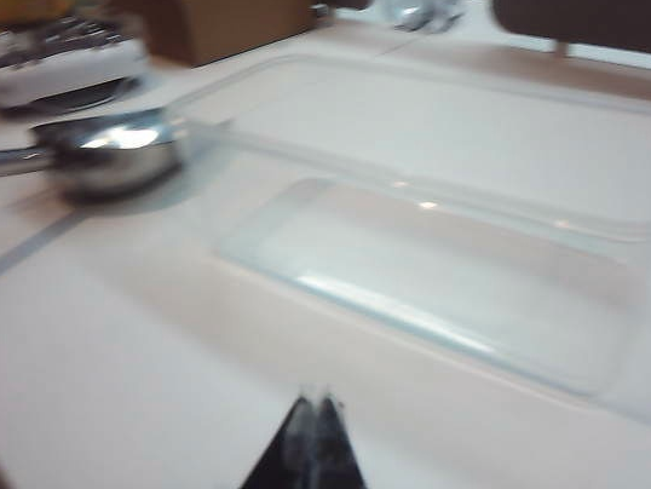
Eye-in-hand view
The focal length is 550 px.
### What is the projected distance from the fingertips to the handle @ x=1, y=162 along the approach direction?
264 mm

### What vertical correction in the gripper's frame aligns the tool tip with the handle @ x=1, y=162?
down 94 mm

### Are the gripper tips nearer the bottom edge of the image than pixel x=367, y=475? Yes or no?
no

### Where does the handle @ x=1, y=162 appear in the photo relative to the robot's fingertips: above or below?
above

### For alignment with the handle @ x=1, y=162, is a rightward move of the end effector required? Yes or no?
no

